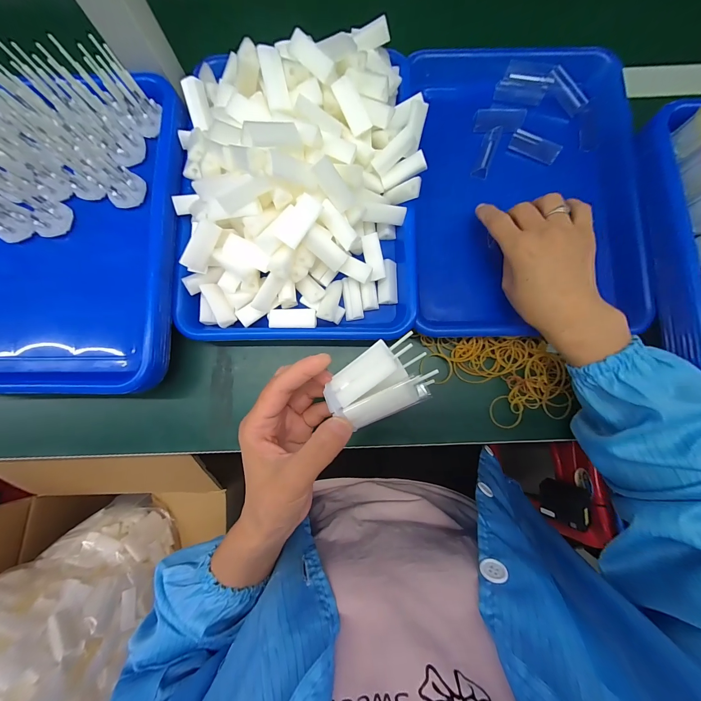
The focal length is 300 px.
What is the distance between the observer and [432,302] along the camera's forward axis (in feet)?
1.077

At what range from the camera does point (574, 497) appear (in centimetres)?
57.7

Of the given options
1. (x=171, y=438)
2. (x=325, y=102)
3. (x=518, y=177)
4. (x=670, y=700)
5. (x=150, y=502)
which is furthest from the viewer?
(x=150, y=502)

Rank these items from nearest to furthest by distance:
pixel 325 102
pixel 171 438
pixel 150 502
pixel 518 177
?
pixel 325 102
pixel 171 438
pixel 518 177
pixel 150 502

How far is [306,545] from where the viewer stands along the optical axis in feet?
0.926

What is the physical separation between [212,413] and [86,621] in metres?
0.323

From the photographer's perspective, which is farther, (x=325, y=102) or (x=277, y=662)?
(x=325, y=102)

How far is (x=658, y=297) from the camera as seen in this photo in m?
0.297

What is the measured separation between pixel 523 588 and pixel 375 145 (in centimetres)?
40.9

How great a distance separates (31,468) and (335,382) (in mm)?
622

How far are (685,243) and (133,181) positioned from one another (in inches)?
21.17

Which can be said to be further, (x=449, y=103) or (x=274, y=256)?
(x=449, y=103)

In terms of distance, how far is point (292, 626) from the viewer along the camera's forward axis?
0.202 meters

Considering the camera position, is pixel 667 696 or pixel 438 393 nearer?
pixel 667 696

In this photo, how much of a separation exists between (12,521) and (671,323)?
0.933 m

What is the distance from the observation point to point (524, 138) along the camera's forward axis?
0.344m

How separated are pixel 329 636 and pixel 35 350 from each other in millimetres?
372

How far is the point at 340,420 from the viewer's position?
0.644 feet

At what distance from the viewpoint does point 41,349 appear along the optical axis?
0.303 m

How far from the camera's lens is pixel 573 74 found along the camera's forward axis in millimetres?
348

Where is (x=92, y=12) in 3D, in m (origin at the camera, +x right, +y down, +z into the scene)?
(-0.232, -0.304, 0.271)

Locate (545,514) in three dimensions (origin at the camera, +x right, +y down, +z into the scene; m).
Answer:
(0.397, 0.334, 0.612)

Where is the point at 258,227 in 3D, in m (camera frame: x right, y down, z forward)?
(-0.080, -0.107, 0.263)
